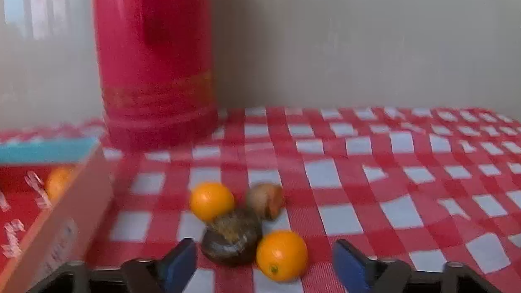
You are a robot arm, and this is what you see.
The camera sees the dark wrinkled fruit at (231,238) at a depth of 19 centimeters.
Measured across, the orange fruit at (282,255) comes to 3 centimeters.
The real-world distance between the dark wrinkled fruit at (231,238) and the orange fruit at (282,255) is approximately 4 centimeters.
